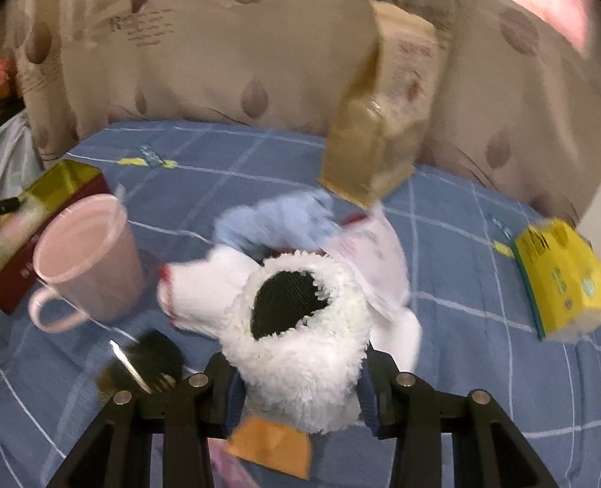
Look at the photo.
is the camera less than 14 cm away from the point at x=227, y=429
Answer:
yes
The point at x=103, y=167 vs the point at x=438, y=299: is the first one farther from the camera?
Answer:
yes
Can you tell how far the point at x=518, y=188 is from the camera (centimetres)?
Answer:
37.3 cm
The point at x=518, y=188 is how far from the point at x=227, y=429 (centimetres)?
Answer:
56.5 cm
